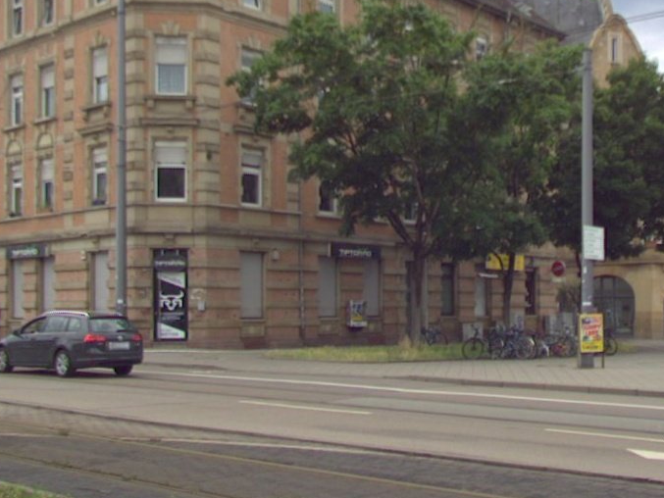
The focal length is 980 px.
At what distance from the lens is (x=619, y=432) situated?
478 inches

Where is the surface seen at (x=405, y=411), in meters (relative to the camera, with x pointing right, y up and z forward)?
(1.15, -2.44, 14.99)

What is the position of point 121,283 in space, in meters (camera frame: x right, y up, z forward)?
(-6.94, -1.15, 32.86)

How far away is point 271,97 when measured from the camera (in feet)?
96.9

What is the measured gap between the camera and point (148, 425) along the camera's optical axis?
12.8 metres

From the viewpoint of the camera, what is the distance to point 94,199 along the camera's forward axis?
36.0 meters

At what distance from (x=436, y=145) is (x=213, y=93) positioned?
31.8ft

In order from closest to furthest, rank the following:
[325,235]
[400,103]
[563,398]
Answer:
[563,398] < [400,103] < [325,235]

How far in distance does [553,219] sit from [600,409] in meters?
25.0

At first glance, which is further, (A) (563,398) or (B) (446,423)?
(A) (563,398)

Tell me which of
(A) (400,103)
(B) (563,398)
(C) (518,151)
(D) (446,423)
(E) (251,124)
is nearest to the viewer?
(D) (446,423)

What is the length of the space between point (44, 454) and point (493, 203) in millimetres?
22651

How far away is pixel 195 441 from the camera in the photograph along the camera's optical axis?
36.6ft

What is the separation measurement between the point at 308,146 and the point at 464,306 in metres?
16.2

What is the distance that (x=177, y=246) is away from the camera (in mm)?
33819

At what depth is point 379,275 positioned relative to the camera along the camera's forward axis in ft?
134

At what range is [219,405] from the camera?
16167 mm

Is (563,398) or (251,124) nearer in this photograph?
(563,398)

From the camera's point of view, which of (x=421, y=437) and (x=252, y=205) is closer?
(x=421, y=437)

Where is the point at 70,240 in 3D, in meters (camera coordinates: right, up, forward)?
(-9.47, 0.28, 36.27)

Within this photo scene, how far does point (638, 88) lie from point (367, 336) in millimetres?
14358

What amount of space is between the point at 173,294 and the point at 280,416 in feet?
84.1

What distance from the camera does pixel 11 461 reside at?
10.0 m
